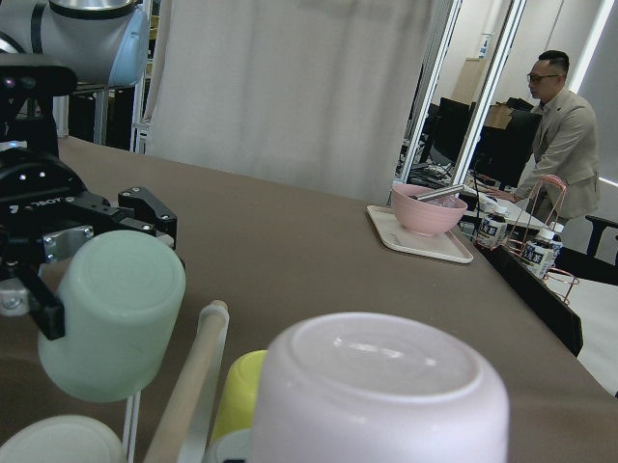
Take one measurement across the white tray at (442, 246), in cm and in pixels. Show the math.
True span ≈ 25.4 cm
Opposite edges: (373, 222), (471, 259)
Span in the image = sqrt((471 - 373)^2 + (259 - 222)^2) = 105 px
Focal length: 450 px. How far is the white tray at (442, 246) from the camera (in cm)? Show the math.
Depth = focal length * true span / span in the image = 450 * 25.4 / 105 = 108.9 cm
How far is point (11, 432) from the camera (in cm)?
37.8
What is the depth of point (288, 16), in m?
1.766
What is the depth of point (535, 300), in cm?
86.4
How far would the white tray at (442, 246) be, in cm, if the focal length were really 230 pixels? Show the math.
Depth = focal length * true span / span in the image = 230 * 25.4 / 105 = 55.6 cm
